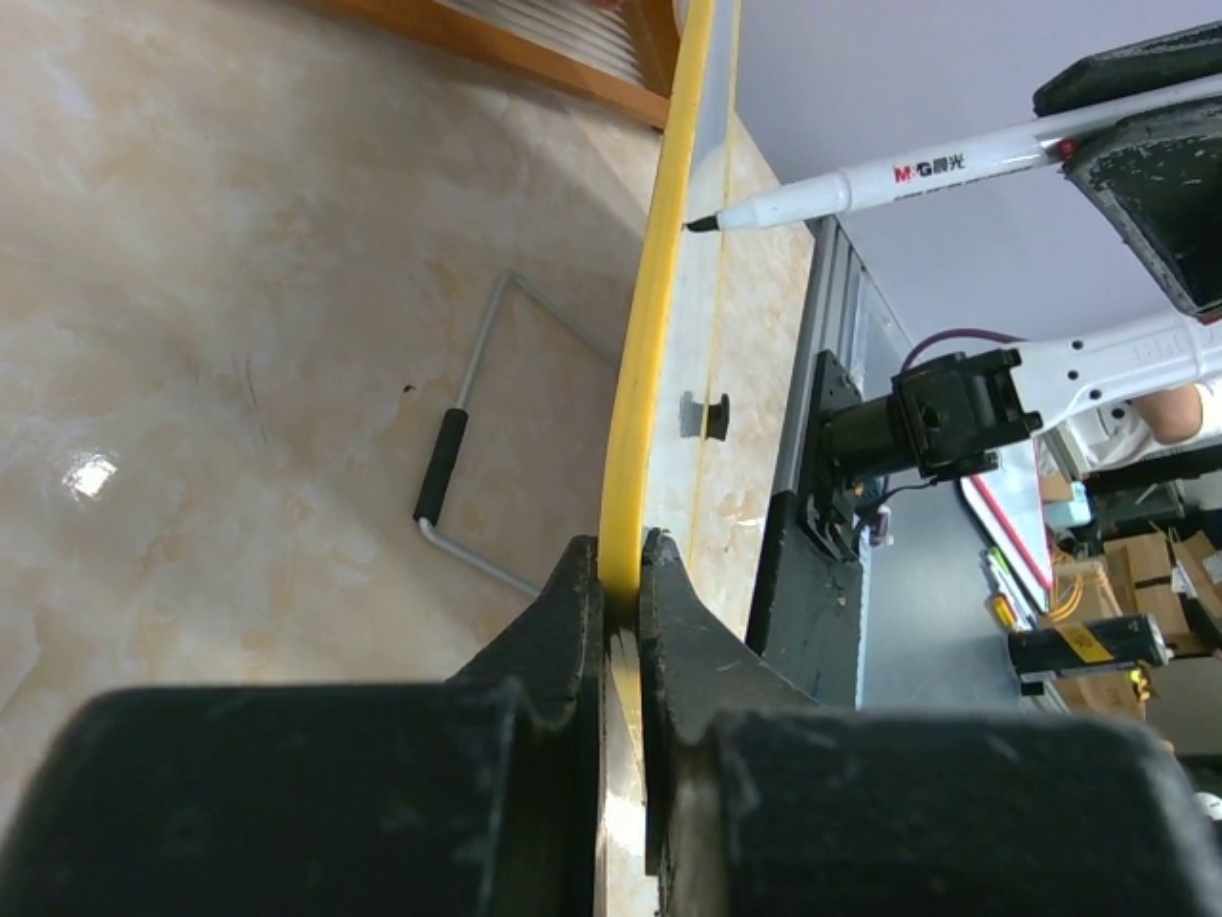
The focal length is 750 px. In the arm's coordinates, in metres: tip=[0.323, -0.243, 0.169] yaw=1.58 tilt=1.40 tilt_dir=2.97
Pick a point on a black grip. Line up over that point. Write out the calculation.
Black grip: at (440, 472)
Where the gripper would land: (288, 656)
Gap right in the picture ≈ 0.048 m
Gap up in the picture ≈ 0.082 m
Picture right, in the arm's axes = (cos(yaw), sin(yaw)) = (cos(1.58), sin(1.58)) = (-0.009, 1.000)
Picture up, in the arm's axes = (-sin(yaw), cos(yaw)) = (-1.000, -0.009)
Move = gap right * picture right + gap up * picture up = 0.048 * (-0.009, 1.000) + 0.082 * (-1.000, -0.009) = (-0.082, 0.047) m
New position = tip + move = (0.323, -0.243) + (-0.082, 0.047) = (0.241, -0.196) m
Distance to move = sqrt((-0.082)^2 + 0.047^2) = 0.095 m
Lined up already (within 0.02 m)? 0.095 >= 0.02, so no
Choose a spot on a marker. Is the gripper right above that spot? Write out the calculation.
Marker: at (1045, 142)
Where the gripper would land: (288, 656)
Gap right in the picture ≈ 0.042 m
Gap up in the picture ≈ 0.084 m
Picture right, in the arm's axes = (cos(yaw), sin(yaw)) = (cos(1.58), sin(1.58)) = (-0.009, 1.000)
Picture up, in the arm's axes = (-sin(yaw), cos(yaw)) = (-1.000, -0.009)
Move = gap right * picture right + gap up * picture up = 0.042 * (-0.009, 1.000) + 0.084 * (-1.000, -0.009) = (-0.084, 0.041) m
New position = tip + move = (0.323, -0.243) + (-0.084, 0.041) = (0.239, -0.202) m
Distance to move = sqrt((-0.084)^2 + 0.041^2) = 0.093 m
Lined up (within 0.02 m)? 0.093 >= 0.02, so no
